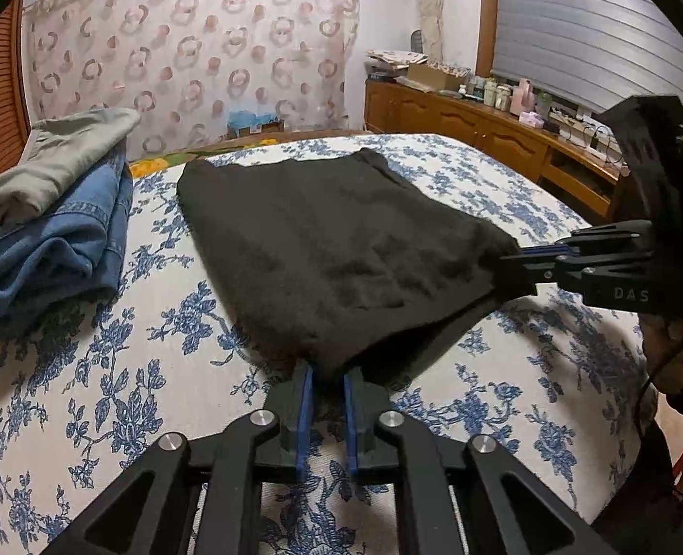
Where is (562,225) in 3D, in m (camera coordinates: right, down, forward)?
(0.268, -0.066, 0.288)

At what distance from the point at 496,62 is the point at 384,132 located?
1006 mm

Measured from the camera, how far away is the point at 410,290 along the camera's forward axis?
175 millimetres

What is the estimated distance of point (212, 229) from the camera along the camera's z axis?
0.206 meters

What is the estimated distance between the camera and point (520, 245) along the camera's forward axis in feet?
0.787

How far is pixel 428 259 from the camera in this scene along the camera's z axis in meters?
0.190

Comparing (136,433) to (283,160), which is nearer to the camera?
(136,433)

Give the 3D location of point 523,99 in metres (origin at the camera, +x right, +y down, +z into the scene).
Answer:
(1.027, -1.004, 1.244)

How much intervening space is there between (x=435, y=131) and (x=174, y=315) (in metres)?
1.820

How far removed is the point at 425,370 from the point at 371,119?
91.61 inches

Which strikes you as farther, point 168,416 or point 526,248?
point 526,248

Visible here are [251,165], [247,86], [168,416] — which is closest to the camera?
[168,416]

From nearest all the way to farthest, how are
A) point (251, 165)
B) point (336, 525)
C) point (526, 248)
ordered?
point (336, 525), point (526, 248), point (251, 165)

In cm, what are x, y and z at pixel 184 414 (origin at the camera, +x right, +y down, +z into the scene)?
(-7.4, 6.4, 11.7)

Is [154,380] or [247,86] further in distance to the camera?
[247,86]

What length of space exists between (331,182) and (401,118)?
187.8cm

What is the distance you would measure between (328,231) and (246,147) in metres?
1.148

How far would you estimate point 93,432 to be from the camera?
0.321ft

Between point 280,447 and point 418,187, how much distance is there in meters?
0.284

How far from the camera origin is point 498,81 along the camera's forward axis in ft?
4.869

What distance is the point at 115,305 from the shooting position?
16.1 centimetres

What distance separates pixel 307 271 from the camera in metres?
0.174

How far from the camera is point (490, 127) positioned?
125.7 cm
